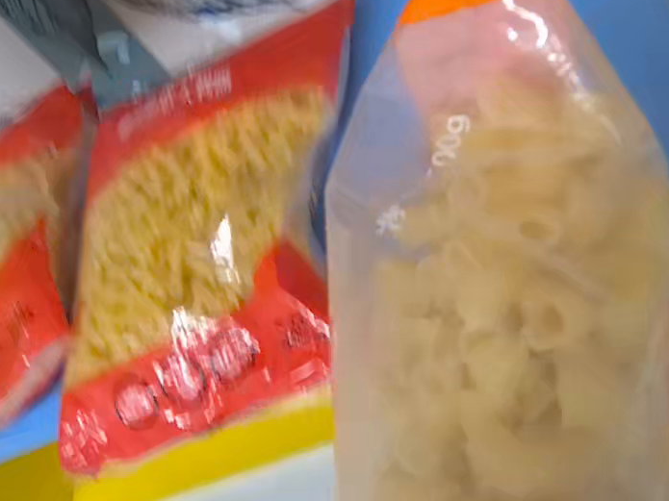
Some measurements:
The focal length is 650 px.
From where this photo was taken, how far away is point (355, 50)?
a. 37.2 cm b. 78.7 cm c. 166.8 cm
a
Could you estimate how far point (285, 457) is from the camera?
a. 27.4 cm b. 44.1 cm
b
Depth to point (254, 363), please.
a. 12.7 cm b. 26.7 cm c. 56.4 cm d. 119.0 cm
b
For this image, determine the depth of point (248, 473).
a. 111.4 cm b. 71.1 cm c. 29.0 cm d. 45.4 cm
d
